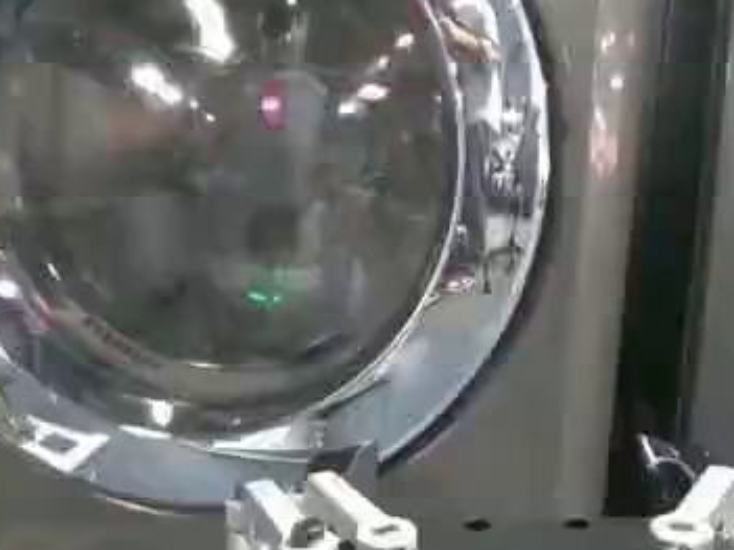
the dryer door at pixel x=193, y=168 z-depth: 63.2 cm
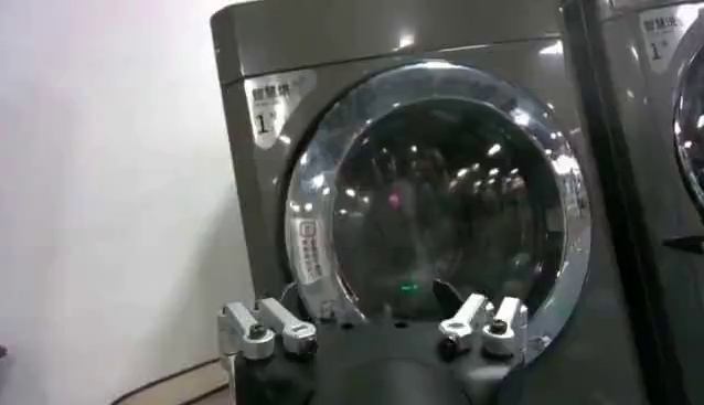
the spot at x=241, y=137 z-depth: 65.5 cm
